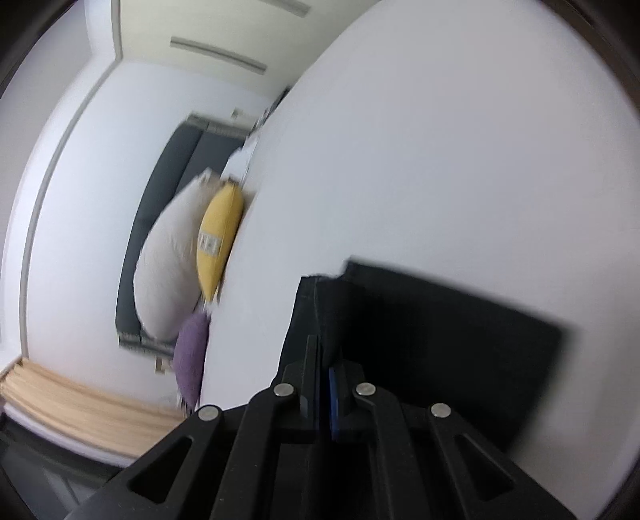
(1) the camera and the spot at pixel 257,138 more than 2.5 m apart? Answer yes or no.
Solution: No.
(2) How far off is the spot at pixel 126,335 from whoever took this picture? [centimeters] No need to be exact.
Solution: ~145 cm.
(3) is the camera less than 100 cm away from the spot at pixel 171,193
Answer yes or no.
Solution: No.
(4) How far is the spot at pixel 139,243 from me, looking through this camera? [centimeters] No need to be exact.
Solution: ~145 cm.
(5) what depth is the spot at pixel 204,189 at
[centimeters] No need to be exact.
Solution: ~100 cm.
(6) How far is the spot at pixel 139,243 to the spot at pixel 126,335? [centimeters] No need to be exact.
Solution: ~73 cm.
